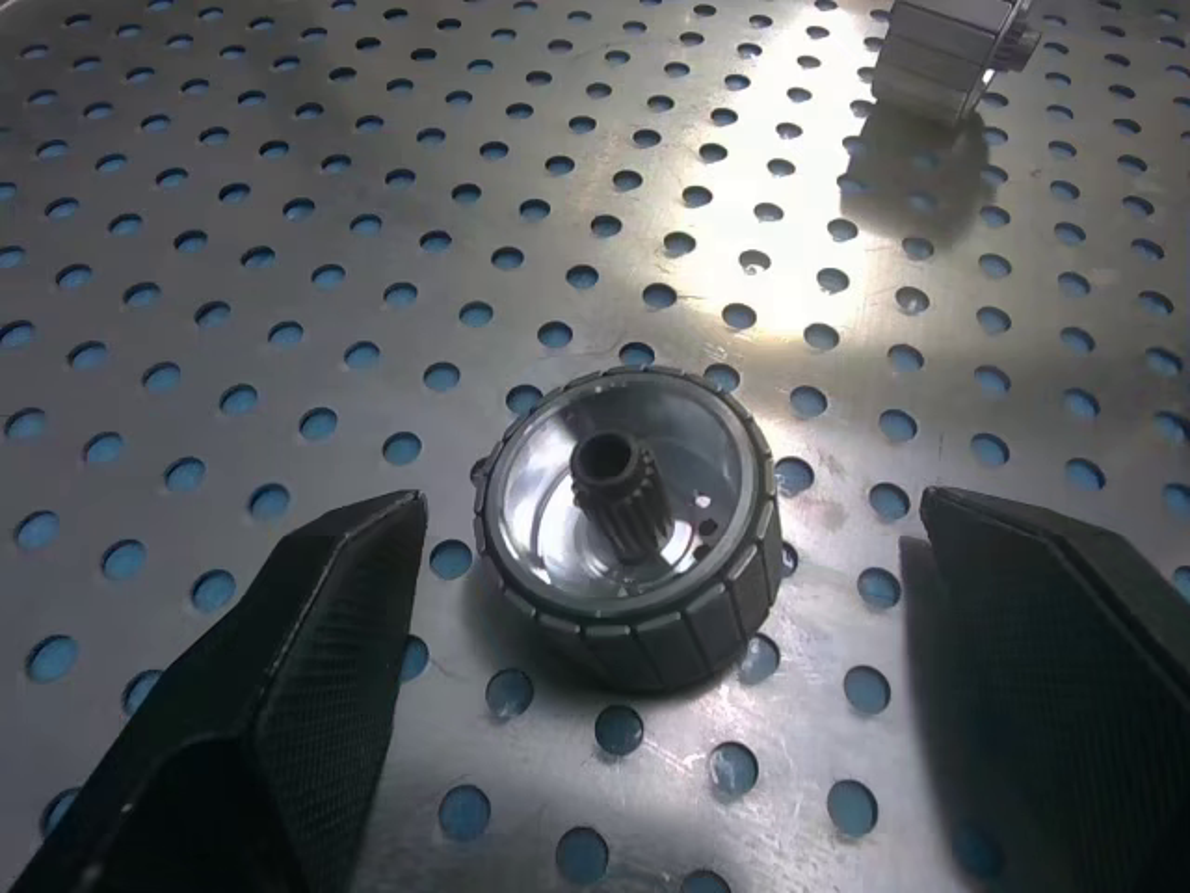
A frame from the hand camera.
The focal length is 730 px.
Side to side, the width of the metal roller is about 39 mm.
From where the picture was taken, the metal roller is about 81 mm away.
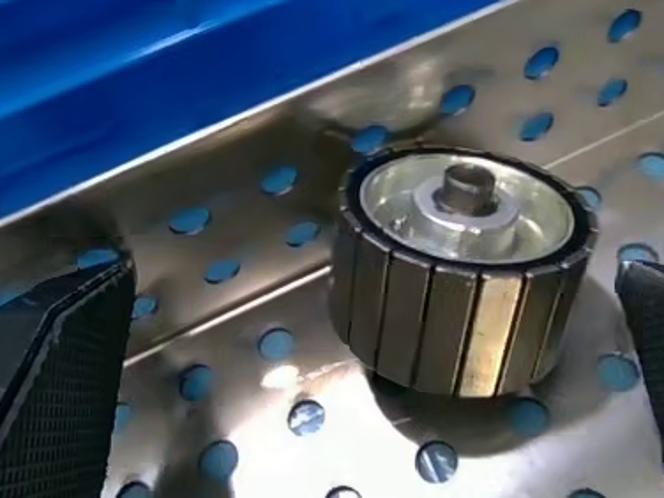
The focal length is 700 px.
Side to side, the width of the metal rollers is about 32 mm.
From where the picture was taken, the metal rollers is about 85 mm away.
